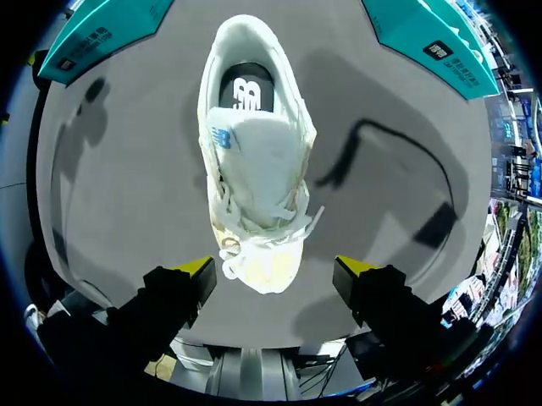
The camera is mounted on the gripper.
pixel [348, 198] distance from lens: 23.3 cm
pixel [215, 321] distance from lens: 24.9 cm
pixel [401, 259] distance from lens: 25.8 cm
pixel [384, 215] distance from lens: 24.1 cm
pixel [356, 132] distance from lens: 22.0 cm
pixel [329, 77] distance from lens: 20.6 cm
